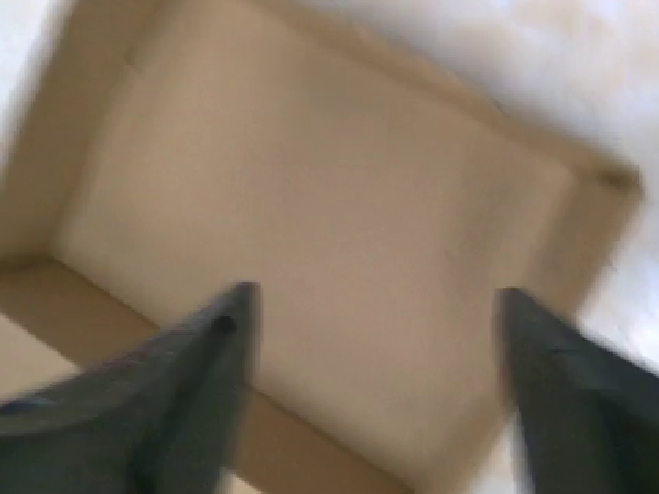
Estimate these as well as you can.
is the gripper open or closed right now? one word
Open
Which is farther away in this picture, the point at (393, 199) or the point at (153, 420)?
point at (393, 199)
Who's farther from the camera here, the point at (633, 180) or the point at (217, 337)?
point at (633, 180)
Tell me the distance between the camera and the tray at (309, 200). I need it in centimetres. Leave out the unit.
31.7
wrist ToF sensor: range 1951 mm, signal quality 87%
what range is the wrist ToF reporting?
The wrist ToF is reporting a range of 1951 mm.
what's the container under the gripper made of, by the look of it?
It looks like it's made of plain brown cardboard.
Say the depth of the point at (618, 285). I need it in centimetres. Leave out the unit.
27.4
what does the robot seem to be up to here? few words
Reaching over or into an empty box
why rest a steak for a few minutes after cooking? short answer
So it keeps more of its juices
